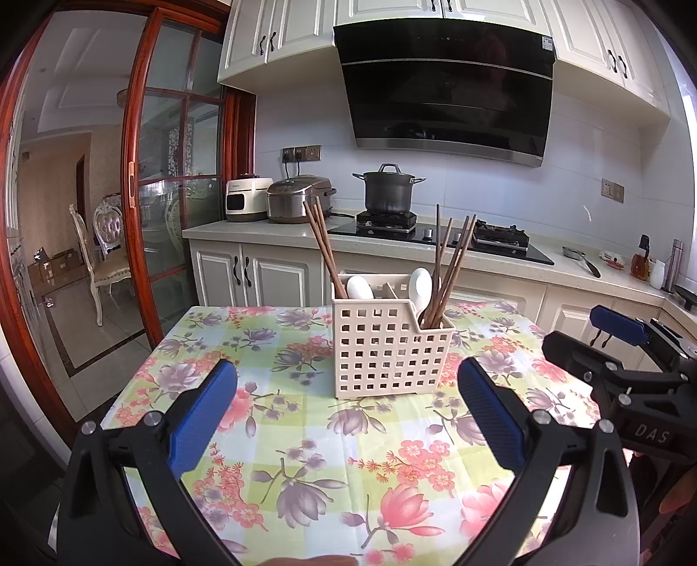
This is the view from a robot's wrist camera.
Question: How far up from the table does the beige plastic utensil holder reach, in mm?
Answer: 145 mm

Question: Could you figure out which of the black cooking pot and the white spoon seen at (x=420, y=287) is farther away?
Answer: the black cooking pot

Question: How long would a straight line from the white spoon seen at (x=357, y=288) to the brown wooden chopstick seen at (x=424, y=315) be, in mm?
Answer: 99 mm

